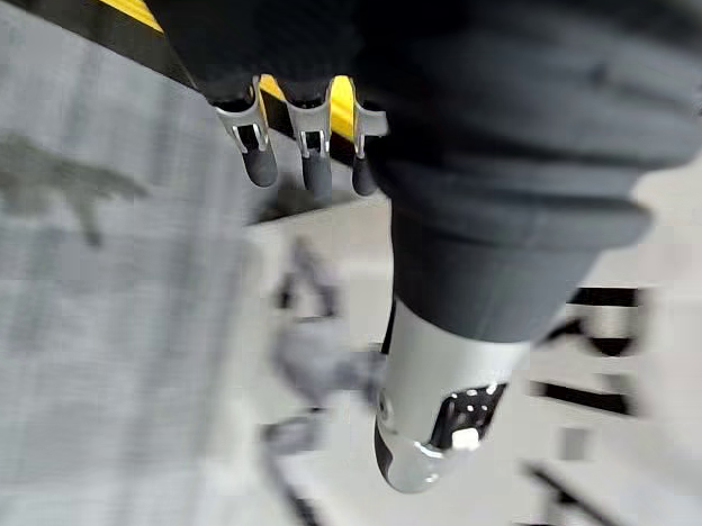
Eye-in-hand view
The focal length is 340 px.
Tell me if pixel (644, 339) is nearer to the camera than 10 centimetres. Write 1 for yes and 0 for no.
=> 0
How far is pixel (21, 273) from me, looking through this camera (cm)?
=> around 45.6 centimetres
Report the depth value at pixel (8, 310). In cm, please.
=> around 44.4 centimetres
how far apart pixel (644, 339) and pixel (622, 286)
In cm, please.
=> around 3.6 centimetres
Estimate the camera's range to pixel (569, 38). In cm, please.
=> around 4.3 centimetres
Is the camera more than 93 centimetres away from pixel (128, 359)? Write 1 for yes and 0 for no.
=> 0
